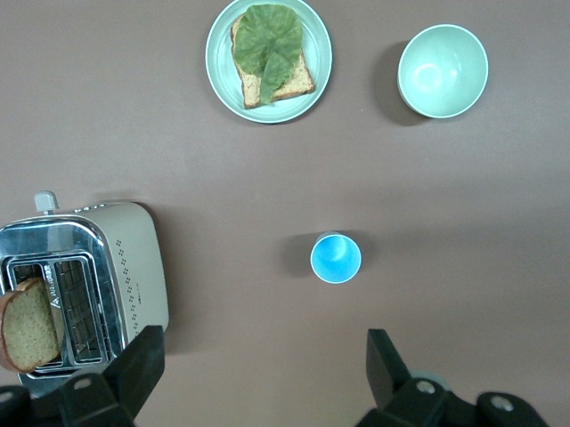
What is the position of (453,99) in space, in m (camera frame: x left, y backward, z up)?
(-0.267, -0.552, 0.191)

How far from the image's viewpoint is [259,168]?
0.589 meters

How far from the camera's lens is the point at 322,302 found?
625mm

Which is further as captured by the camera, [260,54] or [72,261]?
[260,54]

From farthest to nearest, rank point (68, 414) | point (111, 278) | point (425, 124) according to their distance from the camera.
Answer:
1. point (425, 124)
2. point (111, 278)
3. point (68, 414)

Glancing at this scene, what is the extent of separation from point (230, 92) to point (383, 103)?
9.98 inches

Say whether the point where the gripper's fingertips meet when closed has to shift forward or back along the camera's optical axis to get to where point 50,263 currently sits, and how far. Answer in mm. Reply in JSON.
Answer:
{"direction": "forward", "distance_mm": 267}

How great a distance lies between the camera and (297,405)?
65.6cm

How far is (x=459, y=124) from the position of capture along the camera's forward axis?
57.8 cm

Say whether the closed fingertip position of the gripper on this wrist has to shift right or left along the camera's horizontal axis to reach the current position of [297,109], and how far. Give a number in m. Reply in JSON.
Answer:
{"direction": "right", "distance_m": 0.027}

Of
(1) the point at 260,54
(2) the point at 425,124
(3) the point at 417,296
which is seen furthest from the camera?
(3) the point at 417,296

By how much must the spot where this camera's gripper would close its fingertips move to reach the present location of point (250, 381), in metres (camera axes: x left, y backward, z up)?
(0.060, -0.484, -0.247)

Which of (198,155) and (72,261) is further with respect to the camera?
(198,155)

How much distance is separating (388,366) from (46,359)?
0.498 metres

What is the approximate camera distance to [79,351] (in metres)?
0.467

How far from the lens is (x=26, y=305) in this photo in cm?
42.3

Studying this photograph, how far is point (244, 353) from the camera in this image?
64.0 cm

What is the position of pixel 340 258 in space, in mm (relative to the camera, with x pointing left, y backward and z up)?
(-92, -600, -71)

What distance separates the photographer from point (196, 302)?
625 millimetres

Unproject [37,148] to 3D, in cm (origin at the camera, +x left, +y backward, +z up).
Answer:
(42.6, -58.3, 11.8)

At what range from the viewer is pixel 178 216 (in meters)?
0.601

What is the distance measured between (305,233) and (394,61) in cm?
32.0

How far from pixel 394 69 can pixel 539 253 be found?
0.415 meters

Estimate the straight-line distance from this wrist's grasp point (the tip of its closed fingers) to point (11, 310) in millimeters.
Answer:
394

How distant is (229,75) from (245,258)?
0.309m

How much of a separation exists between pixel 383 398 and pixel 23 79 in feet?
2.332
